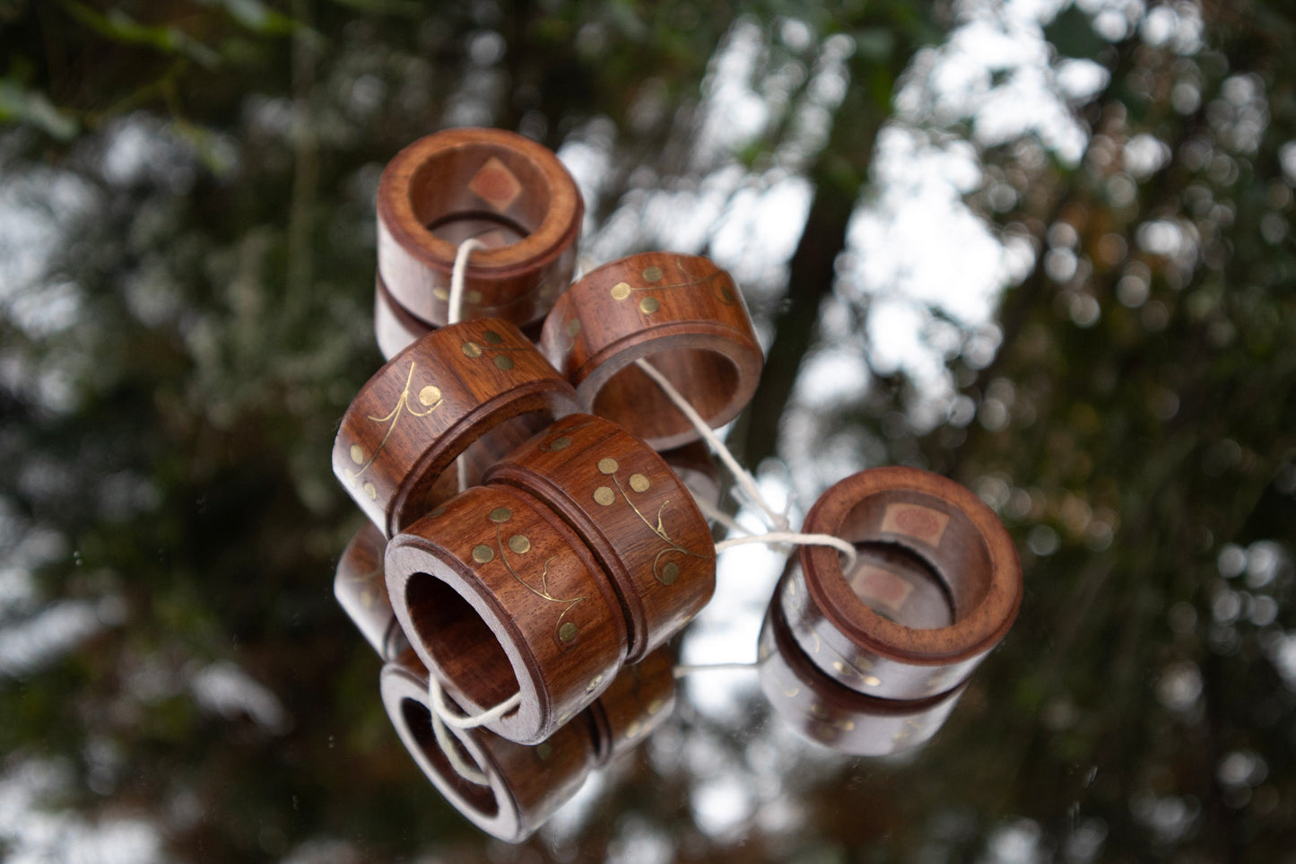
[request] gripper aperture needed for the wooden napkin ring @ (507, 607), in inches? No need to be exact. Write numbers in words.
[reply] two inches
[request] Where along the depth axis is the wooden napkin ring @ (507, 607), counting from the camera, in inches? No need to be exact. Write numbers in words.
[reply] nine inches
